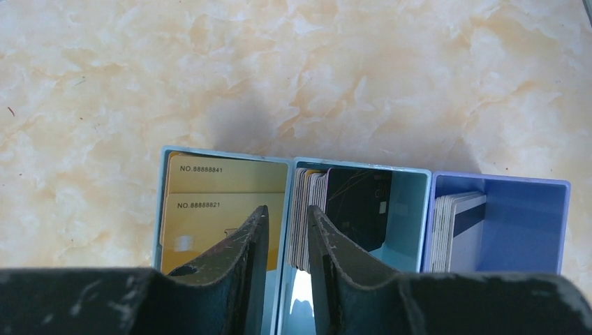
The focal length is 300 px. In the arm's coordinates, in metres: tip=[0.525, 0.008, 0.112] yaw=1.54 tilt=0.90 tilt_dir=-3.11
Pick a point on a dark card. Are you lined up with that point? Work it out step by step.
Dark card: at (358, 188)
Spot straight below the gripper: (289, 208)
Offset right in the picture ≈ 0.039 m
Offset up in the picture ≈ 0.010 m
Picture right, in the arm's axes = (cos(yaw), sin(yaw)) = (cos(1.54), sin(1.54)) = (0.031, 1.000)
Picture up, in the arm's axes = (-sin(yaw), cos(yaw)) = (-1.000, 0.031)
Move = offset right × picture right + offset up × picture up = 0.039 × (0.031, 1.000) + 0.010 × (-1.000, 0.031) = (-0.009, 0.039) m
Target = tip + move = (0.525, 0.008) + (-0.009, 0.039) = (0.516, 0.047) m
Distance to move = √((-0.009)² + 0.039²) = 0.040 m
Lined up (within 0.02 m)? 0.040 ≥ 0.02, so no
